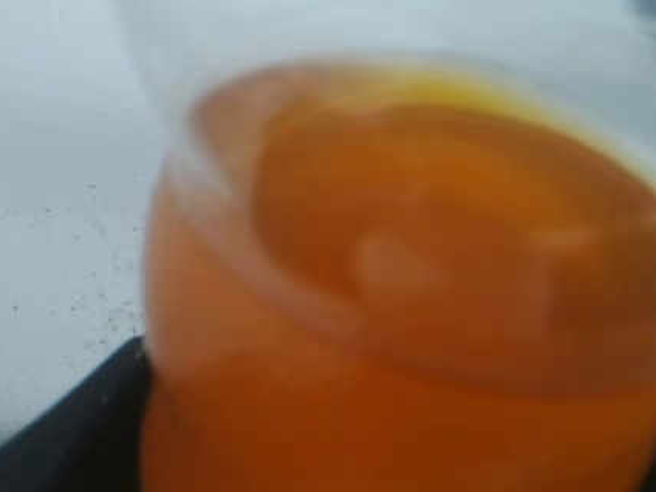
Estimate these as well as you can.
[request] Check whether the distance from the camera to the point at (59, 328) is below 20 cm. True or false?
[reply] true
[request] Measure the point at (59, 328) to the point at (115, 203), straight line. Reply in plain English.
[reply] About 4.5 cm, straight-line.
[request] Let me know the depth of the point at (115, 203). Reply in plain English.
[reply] Maybe 19.9 cm.
